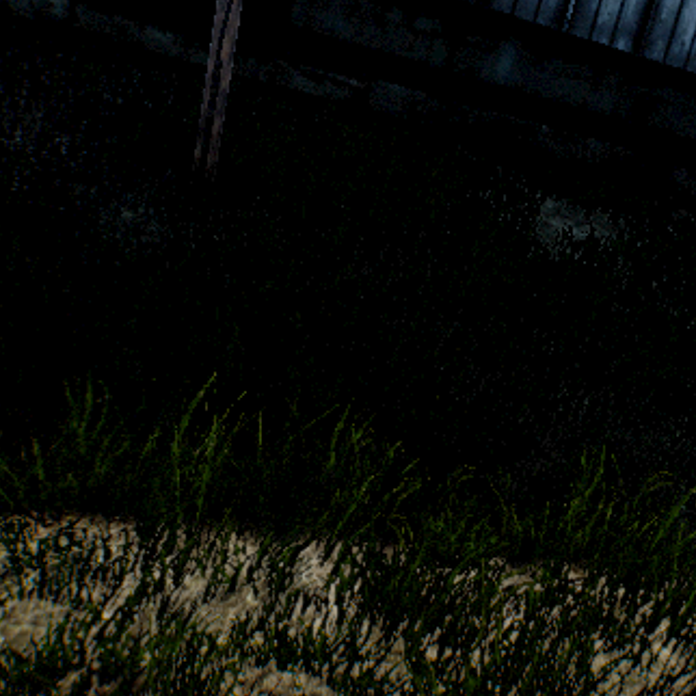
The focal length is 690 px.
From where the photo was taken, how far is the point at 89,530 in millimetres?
4057

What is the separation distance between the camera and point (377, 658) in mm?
3565

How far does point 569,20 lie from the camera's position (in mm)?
10482

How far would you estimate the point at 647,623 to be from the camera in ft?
12.4

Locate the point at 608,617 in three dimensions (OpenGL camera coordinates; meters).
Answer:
(1.50, -1.50, -3.93)

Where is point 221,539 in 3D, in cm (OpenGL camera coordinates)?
(-59, -94, -392)

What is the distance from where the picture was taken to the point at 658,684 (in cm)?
382

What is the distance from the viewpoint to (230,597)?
3867 millimetres

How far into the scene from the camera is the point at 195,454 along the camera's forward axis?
160 inches

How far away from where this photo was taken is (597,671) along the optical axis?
3.83 meters

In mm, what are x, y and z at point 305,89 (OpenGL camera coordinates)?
(-618, 4182, -10974)

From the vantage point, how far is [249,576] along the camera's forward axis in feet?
12.7
